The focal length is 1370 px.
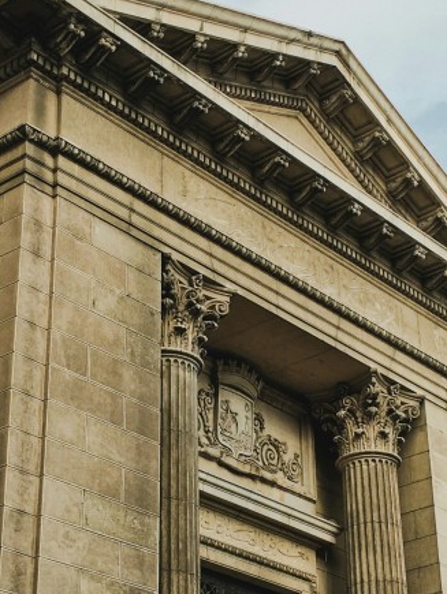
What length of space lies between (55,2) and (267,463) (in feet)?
27.5

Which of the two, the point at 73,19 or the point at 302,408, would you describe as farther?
the point at 302,408

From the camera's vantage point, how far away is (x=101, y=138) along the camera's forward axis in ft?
60.9

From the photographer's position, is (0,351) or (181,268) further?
(181,268)

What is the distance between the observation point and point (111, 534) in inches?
630

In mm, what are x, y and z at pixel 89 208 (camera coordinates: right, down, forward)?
(-1742, -1155, 17805)

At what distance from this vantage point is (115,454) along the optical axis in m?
16.6

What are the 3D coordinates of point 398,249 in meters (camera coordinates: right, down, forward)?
(2.97, -0.81, 23.27)

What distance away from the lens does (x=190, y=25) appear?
65.1ft

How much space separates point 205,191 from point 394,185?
5.31 m

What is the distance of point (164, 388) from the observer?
18.3m

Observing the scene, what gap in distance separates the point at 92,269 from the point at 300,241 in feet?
17.0

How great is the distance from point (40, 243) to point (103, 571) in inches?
163

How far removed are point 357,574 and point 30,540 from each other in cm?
767

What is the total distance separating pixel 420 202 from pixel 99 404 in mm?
9833

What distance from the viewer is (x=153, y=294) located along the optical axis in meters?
18.3

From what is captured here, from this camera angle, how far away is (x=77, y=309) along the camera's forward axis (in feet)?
55.6

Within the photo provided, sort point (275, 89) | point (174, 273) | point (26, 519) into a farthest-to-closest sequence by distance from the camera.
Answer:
point (275, 89) → point (174, 273) → point (26, 519)

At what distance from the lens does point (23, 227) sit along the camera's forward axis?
55.0 ft

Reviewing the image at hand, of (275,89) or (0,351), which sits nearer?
(0,351)

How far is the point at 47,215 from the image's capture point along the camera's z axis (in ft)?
56.6

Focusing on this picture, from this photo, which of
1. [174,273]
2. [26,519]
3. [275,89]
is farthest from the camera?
[275,89]

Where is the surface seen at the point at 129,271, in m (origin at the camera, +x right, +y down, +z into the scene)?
(-1.25, -0.34, 18.05)
